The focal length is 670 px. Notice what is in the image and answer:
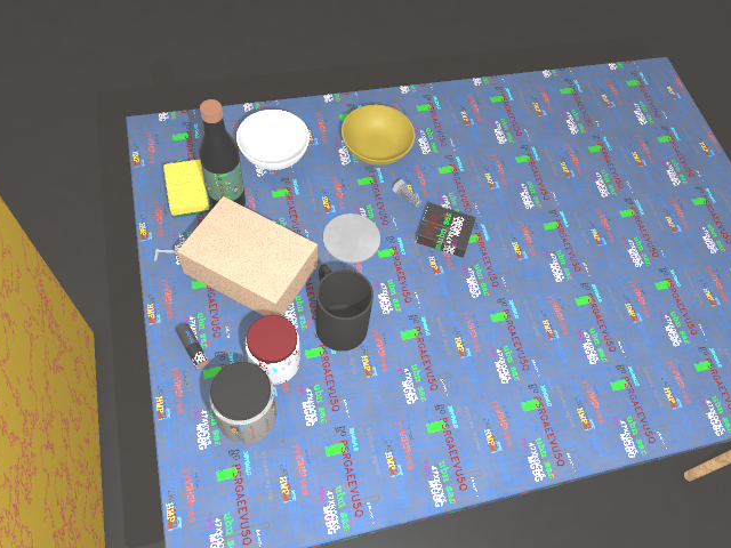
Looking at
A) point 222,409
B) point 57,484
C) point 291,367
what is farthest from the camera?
point 57,484

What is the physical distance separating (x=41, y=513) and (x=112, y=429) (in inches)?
21.07

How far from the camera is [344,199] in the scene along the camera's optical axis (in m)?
1.19

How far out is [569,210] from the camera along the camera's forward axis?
3.993 feet

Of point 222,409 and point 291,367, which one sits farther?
point 291,367

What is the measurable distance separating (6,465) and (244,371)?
1.829 feet

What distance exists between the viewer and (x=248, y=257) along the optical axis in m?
1.04

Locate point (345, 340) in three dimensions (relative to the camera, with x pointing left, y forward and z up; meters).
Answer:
(0.030, 1.017, -0.100)

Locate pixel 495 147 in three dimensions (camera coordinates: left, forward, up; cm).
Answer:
(-24.8, 127.7, 24.1)

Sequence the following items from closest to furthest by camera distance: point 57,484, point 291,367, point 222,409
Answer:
1. point 222,409
2. point 291,367
3. point 57,484

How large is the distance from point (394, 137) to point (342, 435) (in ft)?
1.87

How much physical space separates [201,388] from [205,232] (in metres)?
0.24

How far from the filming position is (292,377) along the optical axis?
1.03 meters

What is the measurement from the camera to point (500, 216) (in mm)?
1200

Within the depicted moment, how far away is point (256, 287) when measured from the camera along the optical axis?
1.02 metres

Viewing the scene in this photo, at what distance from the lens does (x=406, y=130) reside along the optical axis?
1247 millimetres

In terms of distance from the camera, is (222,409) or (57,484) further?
(57,484)

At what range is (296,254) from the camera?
105.2 centimetres

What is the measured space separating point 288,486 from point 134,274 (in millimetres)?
1287

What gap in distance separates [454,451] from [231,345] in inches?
14.69

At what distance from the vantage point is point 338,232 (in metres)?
1.15

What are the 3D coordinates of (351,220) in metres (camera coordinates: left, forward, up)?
(0.024, 1.167, 0.092)
